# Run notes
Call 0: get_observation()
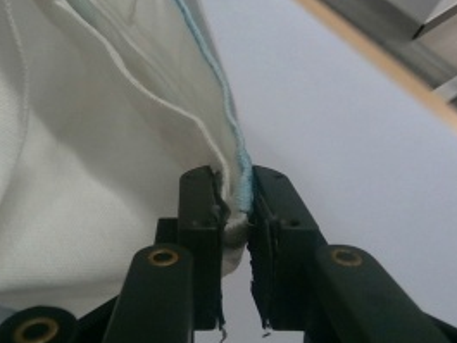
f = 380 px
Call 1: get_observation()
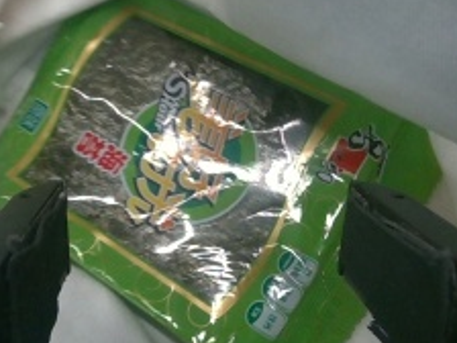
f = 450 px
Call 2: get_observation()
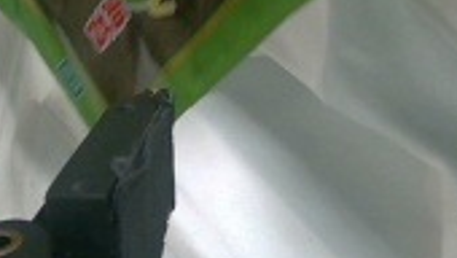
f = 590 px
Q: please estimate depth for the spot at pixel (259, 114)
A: 0.331 m
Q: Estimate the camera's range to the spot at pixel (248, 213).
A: 0.292 m
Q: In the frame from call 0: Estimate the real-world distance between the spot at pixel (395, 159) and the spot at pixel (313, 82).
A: 0.110 m
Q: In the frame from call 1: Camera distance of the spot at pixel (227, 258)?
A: 0.147 m
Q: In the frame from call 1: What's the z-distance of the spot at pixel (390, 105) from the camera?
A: 0.133 m
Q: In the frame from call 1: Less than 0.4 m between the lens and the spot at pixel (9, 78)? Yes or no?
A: yes
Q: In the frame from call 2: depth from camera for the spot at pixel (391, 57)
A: 0.231 m
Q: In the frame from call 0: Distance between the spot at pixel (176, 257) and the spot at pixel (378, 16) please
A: 1.860 m
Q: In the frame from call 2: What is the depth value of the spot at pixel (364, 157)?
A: 0.306 m
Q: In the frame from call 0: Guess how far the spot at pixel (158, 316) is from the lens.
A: 0.055 m
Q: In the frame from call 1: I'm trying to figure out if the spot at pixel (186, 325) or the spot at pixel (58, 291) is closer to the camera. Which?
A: the spot at pixel (58, 291)
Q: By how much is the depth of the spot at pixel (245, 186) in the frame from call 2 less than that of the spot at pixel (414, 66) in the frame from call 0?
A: 1.250 m
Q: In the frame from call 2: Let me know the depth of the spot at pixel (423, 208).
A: 0.282 m
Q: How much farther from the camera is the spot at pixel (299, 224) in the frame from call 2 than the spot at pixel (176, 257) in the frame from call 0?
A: 0.216 m
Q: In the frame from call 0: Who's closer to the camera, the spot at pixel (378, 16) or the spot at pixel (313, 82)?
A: the spot at pixel (313, 82)
